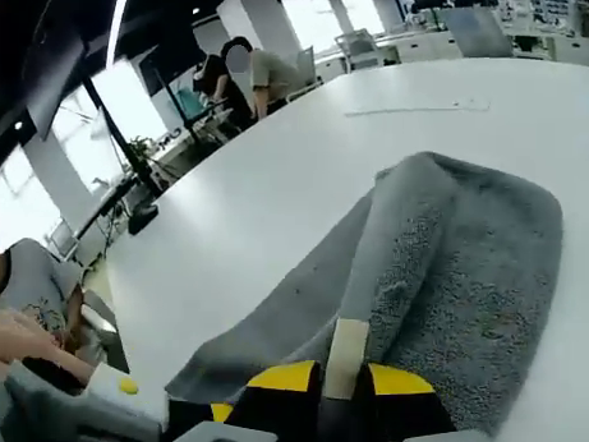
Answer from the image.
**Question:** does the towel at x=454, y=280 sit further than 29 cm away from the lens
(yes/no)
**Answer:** No.

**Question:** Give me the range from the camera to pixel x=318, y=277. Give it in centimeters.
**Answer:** Roughly 18.9 cm.

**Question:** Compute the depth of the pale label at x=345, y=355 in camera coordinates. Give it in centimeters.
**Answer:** Roughly 10.7 cm.

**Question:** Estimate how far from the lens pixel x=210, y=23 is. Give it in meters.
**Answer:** Roughly 3.570 m.

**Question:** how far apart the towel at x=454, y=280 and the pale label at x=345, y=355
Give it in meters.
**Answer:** Roughly 0.078 m.

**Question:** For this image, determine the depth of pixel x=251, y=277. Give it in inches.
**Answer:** Roughly 9.9 in.

